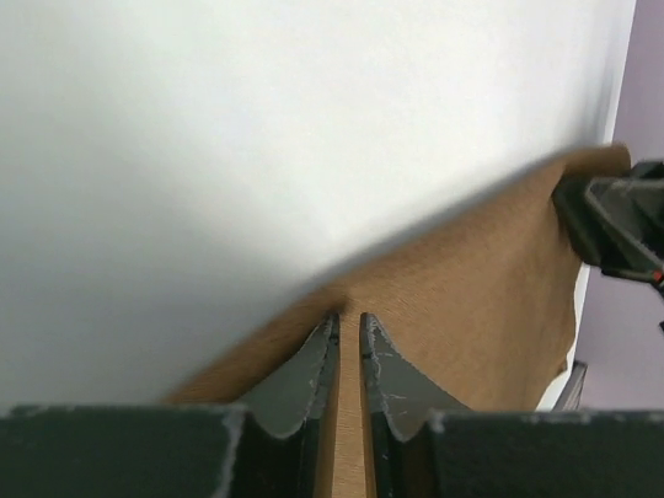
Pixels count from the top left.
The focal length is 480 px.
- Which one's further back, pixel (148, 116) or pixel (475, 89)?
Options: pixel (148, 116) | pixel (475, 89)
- pixel (475, 89)
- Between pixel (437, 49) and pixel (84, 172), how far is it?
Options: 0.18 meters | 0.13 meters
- 0.13 meters
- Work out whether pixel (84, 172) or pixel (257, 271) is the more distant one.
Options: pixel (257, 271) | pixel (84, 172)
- pixel (257, 271)
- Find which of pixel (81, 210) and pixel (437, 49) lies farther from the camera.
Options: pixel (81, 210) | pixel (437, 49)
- pixel (437, 49)
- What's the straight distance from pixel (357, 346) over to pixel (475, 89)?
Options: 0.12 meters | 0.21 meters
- 0.12 meters
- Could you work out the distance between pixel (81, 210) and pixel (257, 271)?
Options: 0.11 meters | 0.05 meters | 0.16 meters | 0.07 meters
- 0.05 meters
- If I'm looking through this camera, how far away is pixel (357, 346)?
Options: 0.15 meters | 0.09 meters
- 0.15 meters
